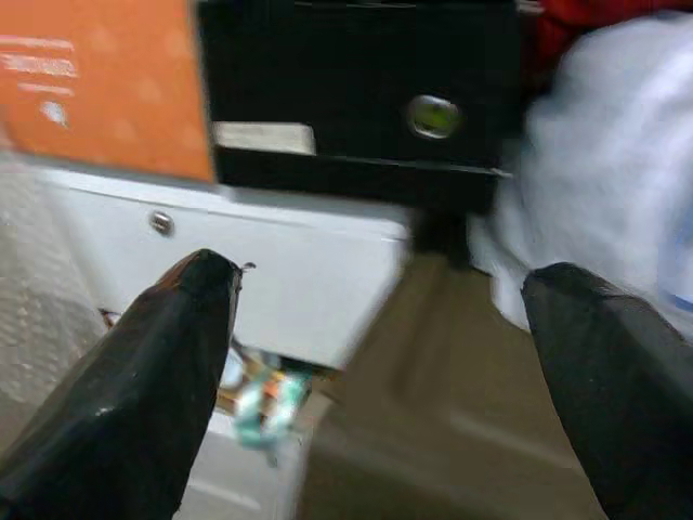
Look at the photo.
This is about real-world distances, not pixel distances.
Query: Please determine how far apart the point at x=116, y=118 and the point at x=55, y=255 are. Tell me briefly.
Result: Around 18.8 cm.
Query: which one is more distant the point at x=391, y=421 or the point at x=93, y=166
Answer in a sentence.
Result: The more distant is the point at x=93, y=166.
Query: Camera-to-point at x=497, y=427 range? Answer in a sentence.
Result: I'd estimate 20.9 cm.
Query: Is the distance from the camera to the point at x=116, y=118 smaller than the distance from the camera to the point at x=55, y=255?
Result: Yes.
